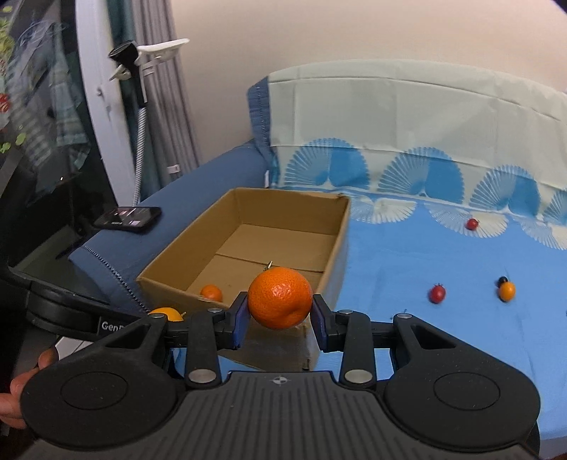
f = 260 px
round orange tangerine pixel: (280, 298)
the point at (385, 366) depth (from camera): 0.34m
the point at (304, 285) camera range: 0.13m
